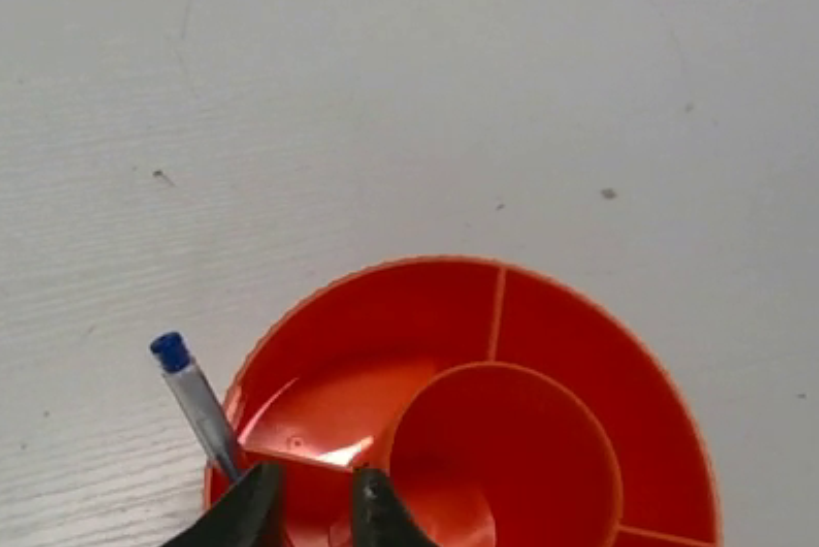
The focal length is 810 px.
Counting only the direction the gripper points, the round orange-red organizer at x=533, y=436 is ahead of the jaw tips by 60 millimeters.
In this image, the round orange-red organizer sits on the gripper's right.
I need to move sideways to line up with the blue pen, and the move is 34 millimeters left.
